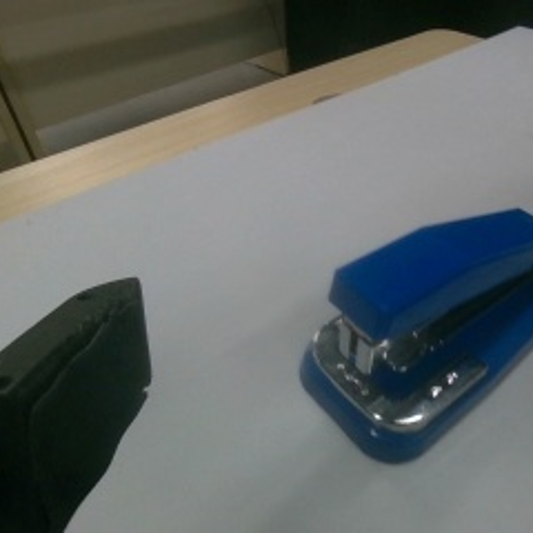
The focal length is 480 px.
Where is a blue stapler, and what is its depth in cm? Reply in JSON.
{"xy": [454, 296], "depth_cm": 15.4}
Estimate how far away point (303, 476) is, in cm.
15.8
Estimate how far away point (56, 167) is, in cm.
34.3
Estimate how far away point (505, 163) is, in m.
0.304
